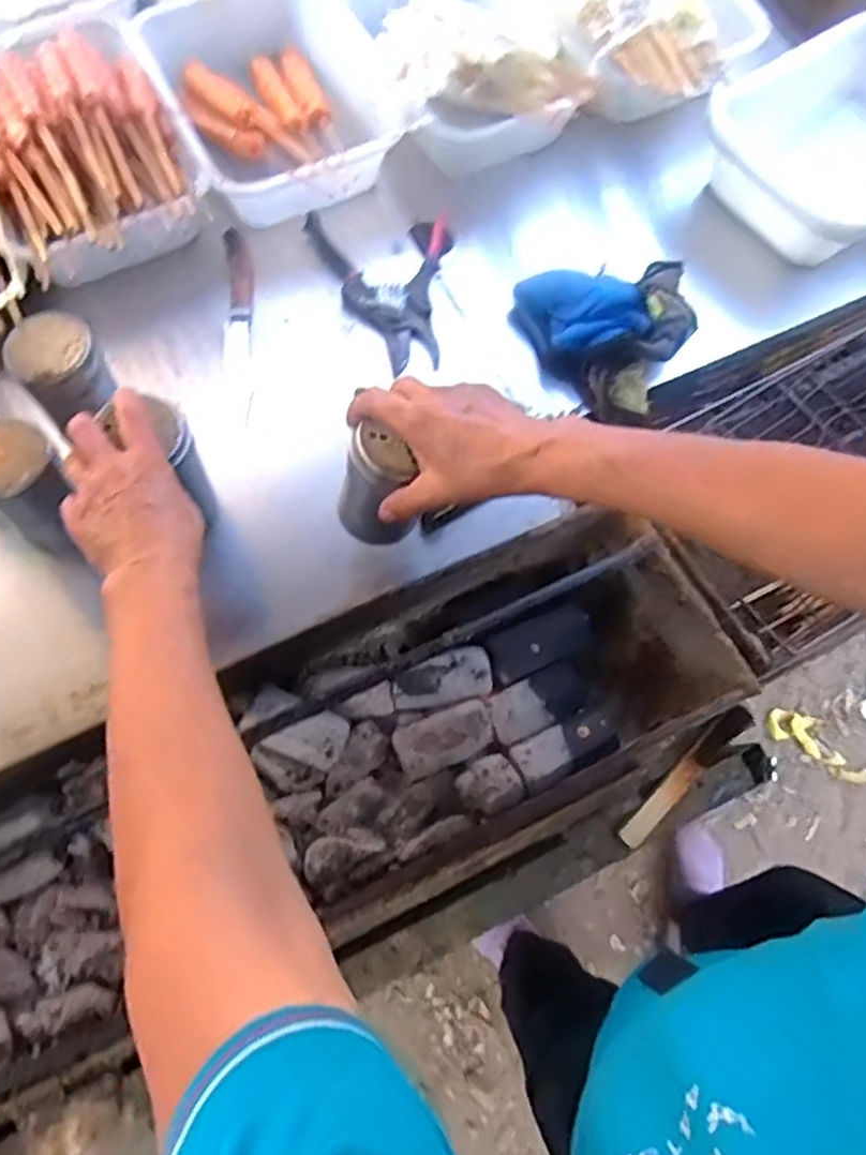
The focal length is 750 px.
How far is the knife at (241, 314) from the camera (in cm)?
72.3
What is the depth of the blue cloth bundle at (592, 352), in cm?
71.4
